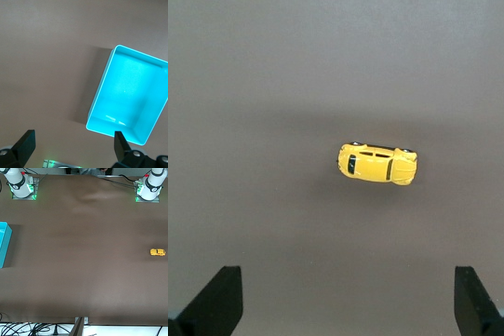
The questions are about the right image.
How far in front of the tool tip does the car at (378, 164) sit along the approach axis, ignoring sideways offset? 30.2 cm
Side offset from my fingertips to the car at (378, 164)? 1.9 cm to the right
